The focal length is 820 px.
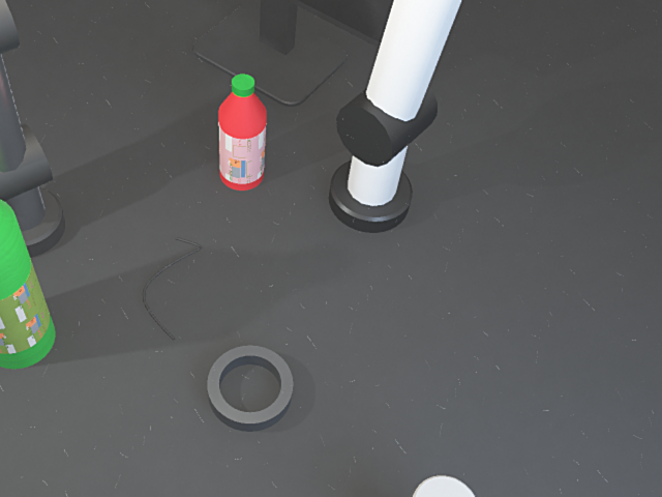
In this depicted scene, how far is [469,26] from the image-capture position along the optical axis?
146.5cm

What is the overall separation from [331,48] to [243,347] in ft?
1.96

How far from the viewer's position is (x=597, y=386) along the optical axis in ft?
3.50

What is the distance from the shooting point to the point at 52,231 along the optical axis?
1085 mm

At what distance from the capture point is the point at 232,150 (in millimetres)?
1132

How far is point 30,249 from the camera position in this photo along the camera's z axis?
42.39 inches

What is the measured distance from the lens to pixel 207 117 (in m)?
1.28

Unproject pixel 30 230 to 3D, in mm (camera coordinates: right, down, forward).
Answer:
(-401, -24, 1079)

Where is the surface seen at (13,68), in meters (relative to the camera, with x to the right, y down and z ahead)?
(-0.509, -0.288, 1.298)

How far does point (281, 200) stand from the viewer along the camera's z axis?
119.5cm

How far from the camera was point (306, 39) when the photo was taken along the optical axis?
138.9 cm

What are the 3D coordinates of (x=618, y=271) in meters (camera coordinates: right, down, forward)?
(0.407, 0.033, 1.179)

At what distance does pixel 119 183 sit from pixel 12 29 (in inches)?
15.31

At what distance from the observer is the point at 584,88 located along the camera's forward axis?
4.586 feet

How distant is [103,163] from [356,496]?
607 millimetres

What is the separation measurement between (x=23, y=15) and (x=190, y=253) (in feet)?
1.90

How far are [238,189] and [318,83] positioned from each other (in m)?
0.25
